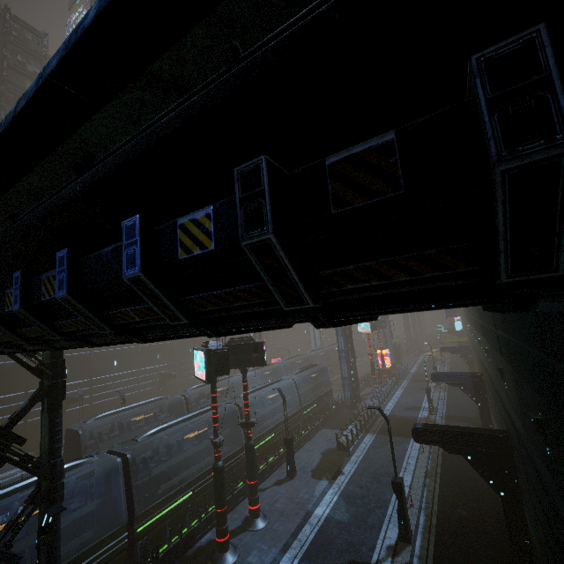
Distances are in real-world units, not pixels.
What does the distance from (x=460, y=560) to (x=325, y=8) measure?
57.8 feet

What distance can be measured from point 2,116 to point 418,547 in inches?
2473

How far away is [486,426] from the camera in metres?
21.2

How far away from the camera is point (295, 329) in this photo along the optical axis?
77750 millimetres

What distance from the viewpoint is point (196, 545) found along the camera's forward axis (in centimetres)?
1361

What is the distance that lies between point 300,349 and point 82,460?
68347mm

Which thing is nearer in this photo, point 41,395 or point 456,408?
point 41,395

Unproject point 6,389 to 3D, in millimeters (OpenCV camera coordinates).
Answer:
(-26871, 10447, 27516)

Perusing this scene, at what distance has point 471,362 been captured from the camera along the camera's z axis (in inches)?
1433

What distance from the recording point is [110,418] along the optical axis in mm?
34938

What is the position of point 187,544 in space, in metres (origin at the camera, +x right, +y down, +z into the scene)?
(-4.50, 12.44, 13.38)

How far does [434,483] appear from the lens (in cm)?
1664

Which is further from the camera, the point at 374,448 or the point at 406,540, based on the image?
the point at 374,448

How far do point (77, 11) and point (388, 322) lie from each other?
9197 centimetres

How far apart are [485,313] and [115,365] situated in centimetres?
3994

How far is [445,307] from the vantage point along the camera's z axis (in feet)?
7.59

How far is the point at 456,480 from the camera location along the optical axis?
16.7 metres

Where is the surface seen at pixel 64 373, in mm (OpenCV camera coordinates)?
(-7065, 2967, 9172)

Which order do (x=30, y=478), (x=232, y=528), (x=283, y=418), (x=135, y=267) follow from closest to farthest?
(x=135, y=267)
(x=30, y=478)
(x=232, y=528)
(x=283, y=418)

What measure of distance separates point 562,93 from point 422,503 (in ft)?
65.2

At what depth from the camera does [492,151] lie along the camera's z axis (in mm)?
1153

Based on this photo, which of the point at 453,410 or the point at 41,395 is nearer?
the point at 41,395

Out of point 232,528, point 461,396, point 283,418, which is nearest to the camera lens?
point 232,528
